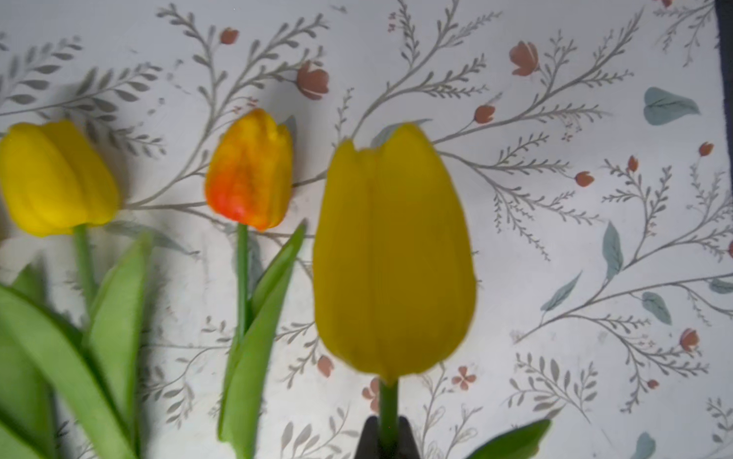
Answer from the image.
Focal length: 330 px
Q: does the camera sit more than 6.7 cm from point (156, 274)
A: yes
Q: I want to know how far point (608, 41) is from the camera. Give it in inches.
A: About 6.2 in from the camera.
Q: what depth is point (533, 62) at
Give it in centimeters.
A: Roughly 15.9 cm from the viewpoint.
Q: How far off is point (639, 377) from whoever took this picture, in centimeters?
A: Maybe 16.6 cm.
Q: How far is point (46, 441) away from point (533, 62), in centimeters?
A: That's roughly 28.3 cm.
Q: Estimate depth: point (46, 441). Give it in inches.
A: 6.3 in or so.
